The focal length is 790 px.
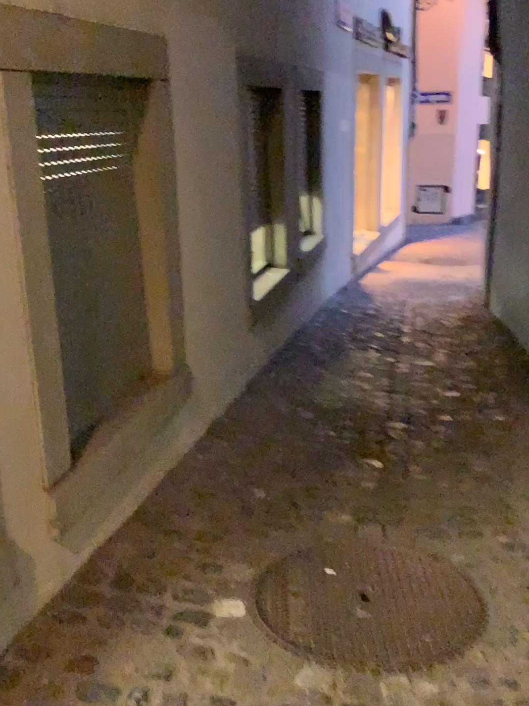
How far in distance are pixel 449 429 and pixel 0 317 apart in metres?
2.44

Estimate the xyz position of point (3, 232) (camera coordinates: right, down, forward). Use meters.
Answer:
(-0.65, -0.30, 1.99)

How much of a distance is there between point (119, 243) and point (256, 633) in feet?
4.85

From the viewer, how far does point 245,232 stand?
4.26 metres

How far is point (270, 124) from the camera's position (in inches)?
188

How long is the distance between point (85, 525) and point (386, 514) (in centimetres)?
111

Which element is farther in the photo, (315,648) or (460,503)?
(460,503)

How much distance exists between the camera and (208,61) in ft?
11.5

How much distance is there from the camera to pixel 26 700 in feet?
6.35

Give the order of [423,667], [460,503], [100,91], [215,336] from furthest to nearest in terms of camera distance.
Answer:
[215,336], [460,503], [100,91], [423,667]

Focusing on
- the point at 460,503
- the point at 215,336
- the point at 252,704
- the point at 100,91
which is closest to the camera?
the point at 252,704

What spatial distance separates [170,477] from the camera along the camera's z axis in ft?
10.6

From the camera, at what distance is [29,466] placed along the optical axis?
2.19 metres

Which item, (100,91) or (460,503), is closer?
(100,91)

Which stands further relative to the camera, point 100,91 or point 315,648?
point 100,91

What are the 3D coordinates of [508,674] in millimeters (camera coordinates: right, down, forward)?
(630, 828, 2044)

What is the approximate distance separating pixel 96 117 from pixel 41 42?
58 cm

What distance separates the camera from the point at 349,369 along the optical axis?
16.0ft

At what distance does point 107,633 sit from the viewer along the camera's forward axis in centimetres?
221

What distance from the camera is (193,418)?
3631 millimetres

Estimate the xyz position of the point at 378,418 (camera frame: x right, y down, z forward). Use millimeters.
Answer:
(582, 330, 4016)

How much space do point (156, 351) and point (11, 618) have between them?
1.38m

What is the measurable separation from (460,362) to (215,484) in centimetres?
233
